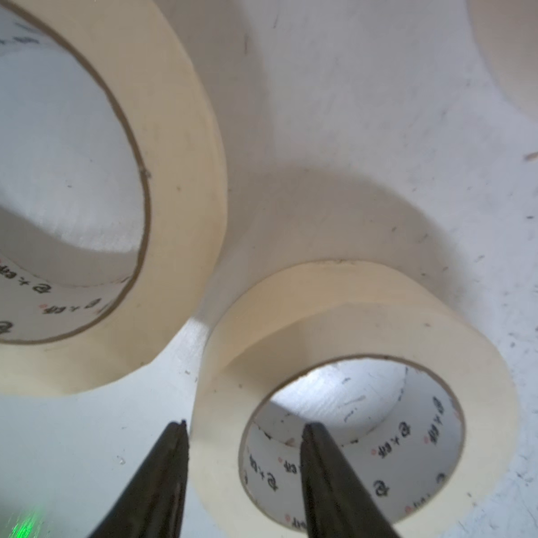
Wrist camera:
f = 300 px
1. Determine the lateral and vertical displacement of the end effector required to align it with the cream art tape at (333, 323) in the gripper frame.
Right: 1.0 inches / up: 1.4 inches
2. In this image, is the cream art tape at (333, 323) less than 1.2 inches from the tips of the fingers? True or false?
False
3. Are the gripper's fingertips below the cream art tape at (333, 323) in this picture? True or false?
True
